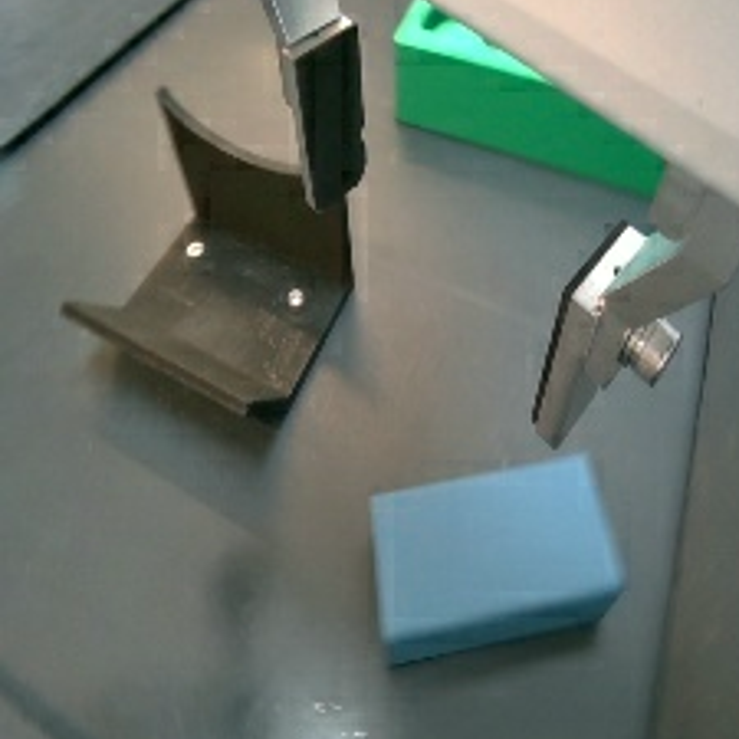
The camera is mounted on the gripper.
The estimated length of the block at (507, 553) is 10.0 centimeters.
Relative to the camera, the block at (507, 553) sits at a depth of 21.7 centimeters.
